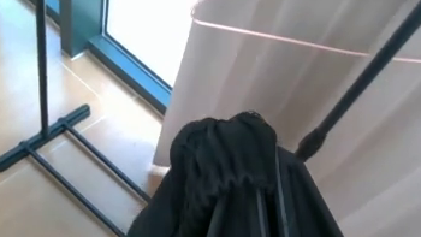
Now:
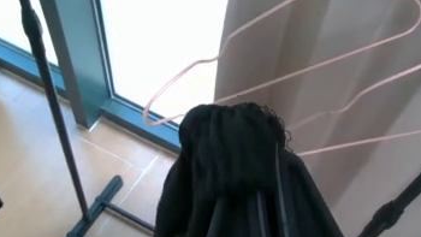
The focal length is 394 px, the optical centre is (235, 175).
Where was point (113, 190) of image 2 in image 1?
[78, 117]
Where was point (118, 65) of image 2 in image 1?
[116, 2]
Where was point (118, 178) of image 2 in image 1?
[86, 107]
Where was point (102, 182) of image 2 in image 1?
[70, 106]
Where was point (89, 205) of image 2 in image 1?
[50, 123]
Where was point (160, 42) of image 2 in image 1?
out of view
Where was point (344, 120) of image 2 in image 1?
[303, 78]
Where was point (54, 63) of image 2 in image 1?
out of view
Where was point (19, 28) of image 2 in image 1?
out of view
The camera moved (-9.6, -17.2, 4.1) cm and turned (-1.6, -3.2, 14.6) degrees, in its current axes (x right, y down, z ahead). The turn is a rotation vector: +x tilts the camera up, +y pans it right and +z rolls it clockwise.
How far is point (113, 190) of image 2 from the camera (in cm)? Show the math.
Same point in image 1: (78, 117)
Lens distortion: small
With the camera's turn undone = (78, 117) rotated by (1.6, 3.2, -14.6) degrees = (92, 145)
Disparity in y = 145 - 190 = -45 px
Pixels from centre = 145 - 175 = -30 px
Depth = (focal length * move down - pixels from centre * move ahead) / disparity = (394 * (-17.2) - (-30) * 4.1) / (-45) = (-6776.8 - (-123)) / (-45) = -6653.8 / (-45) = 147.9 cm
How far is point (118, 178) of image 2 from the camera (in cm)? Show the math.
Same point in image 1: (86, 107)
Lens distortion: small
With the camera's turn undone = (86, 107) rotated by (1.6, 3.2, -14.6) degrees = (97, 134)
Disparity in y = 134 - 178 = -44 px
Pixels from centre = 134 - 175 = -41 px
Depth = (focal length * move down - pixels from centre * move ahead) / disparity = (394 * (-17.2) - (-41) * 4.1) / (-44) = (-6776.8 - (-168.1)) / (-44) = -6608.7 / (-44) = 150.2 cm
